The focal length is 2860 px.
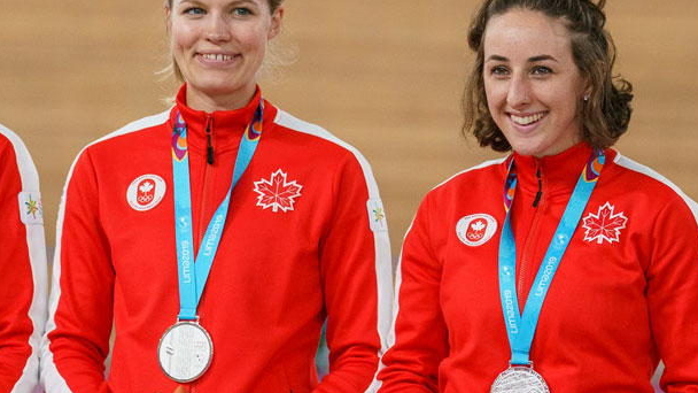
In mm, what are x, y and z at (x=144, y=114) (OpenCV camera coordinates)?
(-1199, -480, 16774)

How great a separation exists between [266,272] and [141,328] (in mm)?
264

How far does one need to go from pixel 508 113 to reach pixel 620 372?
559mm

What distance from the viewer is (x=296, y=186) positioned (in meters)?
5.55

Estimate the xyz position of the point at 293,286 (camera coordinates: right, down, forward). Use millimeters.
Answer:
(-106, 172, 5445)

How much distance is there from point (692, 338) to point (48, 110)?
39.1ft

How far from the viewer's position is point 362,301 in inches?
217

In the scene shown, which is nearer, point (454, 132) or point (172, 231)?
point (172, 231)

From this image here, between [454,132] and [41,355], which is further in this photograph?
[454,132]

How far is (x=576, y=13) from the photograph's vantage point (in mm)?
5406

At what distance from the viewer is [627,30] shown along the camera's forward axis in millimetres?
17566

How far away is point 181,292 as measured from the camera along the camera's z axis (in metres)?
5.32

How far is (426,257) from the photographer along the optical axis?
5540mm

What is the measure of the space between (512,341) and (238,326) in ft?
1.70

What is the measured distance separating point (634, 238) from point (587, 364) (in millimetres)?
274

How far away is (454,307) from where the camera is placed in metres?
5.36

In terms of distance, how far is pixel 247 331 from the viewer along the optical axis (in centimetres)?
532

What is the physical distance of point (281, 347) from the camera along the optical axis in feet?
17.6

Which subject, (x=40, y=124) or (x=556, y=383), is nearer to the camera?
(x=556, y=383)

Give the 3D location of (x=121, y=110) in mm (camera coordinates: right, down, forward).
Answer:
(-1359, -510, 17090)

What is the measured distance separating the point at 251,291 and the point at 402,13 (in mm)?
12127
